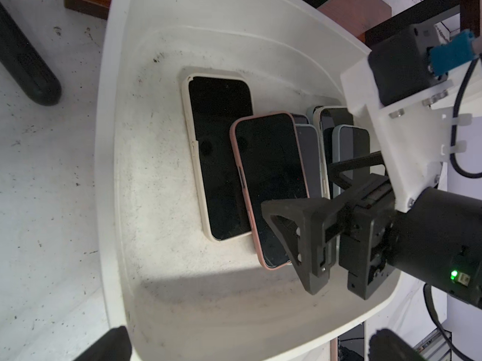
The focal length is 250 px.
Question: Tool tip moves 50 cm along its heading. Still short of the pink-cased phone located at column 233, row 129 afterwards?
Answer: nope

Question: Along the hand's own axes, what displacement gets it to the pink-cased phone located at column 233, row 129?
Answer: 2.1 cm to the left, 3.5 cm up, 19.4 cm forward

